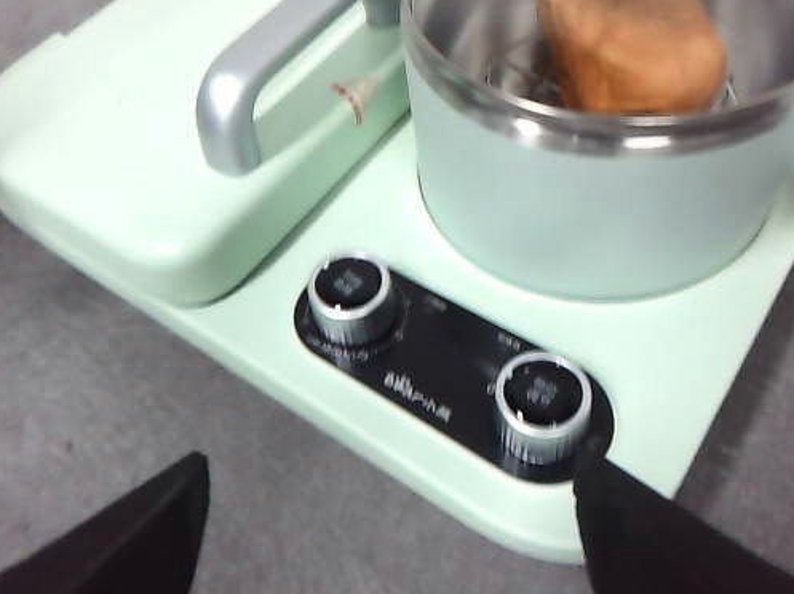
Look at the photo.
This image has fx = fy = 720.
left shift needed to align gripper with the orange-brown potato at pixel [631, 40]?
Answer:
No.
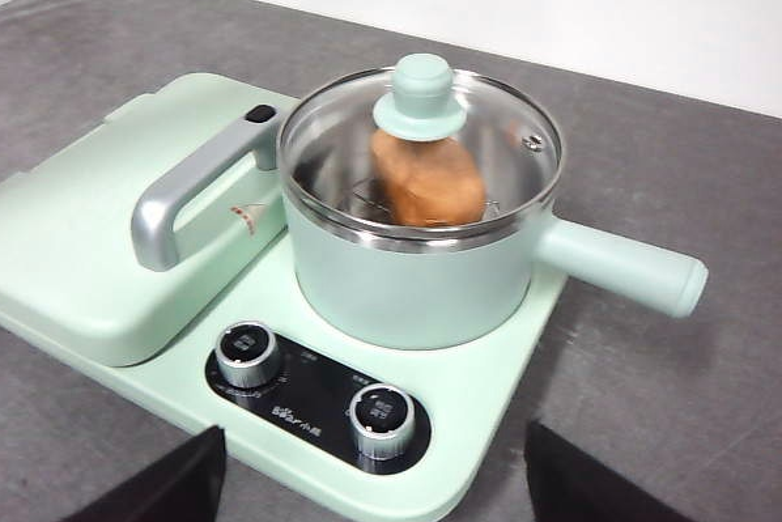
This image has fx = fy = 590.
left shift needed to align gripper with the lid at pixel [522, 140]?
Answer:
No.
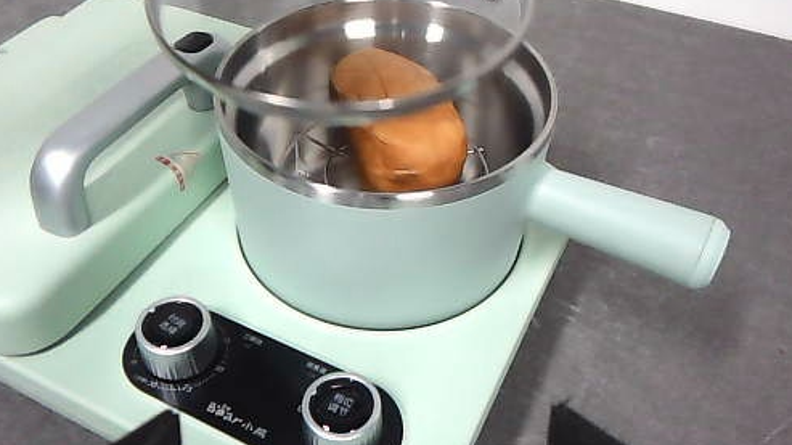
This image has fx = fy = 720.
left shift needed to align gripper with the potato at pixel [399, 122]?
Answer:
No.
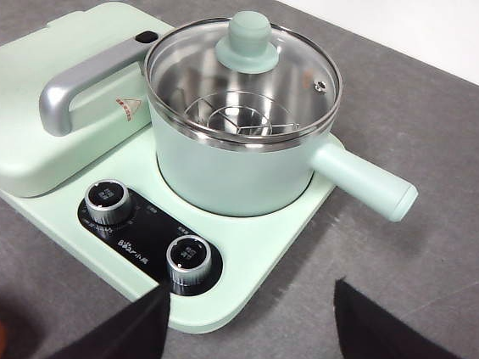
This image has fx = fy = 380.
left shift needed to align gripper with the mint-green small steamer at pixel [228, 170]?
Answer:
Yes.
